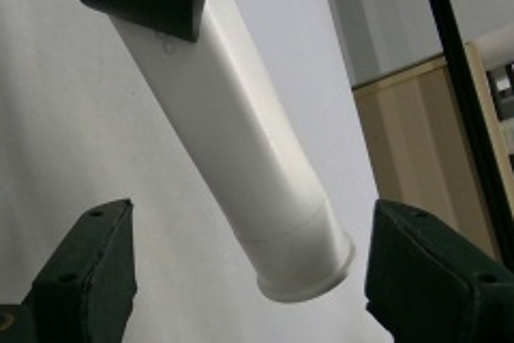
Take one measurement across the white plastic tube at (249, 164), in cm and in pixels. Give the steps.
Actual size ≈ 6.1 cm
Edge pixels: (190, 44), (315, 295)
Size in pixels = √((315 − 190)² + (295 − 44)²) = 280 px
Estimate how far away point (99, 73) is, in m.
0.154
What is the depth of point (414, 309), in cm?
7.6
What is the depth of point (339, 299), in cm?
28.4
